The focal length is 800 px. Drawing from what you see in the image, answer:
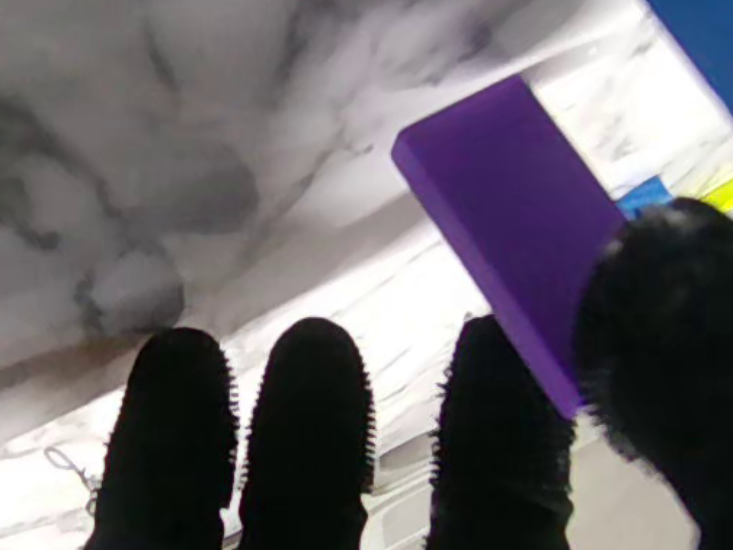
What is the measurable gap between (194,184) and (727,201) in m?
0.292

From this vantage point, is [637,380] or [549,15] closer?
[637,380]

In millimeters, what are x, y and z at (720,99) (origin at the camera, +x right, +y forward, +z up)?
(30, 75, 15)

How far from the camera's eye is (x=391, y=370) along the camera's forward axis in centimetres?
29.3

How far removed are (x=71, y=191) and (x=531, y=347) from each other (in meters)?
0.061

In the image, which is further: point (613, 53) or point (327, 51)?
point (613, 53)

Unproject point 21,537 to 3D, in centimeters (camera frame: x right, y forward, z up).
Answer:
(-9.6, 20.4, -7.2)

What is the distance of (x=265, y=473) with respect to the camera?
0.120m

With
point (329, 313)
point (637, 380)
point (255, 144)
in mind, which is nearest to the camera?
point (637, 380)

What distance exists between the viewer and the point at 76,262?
92 millimetres

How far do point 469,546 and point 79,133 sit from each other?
91mm

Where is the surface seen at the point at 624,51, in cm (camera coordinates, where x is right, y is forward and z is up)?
(4.0, 13.5, 3.4)

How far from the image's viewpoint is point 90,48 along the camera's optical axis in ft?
0.208

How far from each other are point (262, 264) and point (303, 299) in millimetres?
29

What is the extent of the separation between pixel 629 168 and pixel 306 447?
5.04 inches

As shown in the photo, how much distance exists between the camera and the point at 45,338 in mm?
106

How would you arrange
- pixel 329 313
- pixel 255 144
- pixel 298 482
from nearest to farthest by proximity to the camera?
pixel 255 144 → pixel 298 482 → pixel 329 313

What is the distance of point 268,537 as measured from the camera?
11.5cm

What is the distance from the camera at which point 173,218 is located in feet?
0.315

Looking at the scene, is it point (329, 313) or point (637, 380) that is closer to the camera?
point (637, 380)

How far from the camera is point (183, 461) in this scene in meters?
0.112

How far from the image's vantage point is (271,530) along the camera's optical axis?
11.6 centimetres
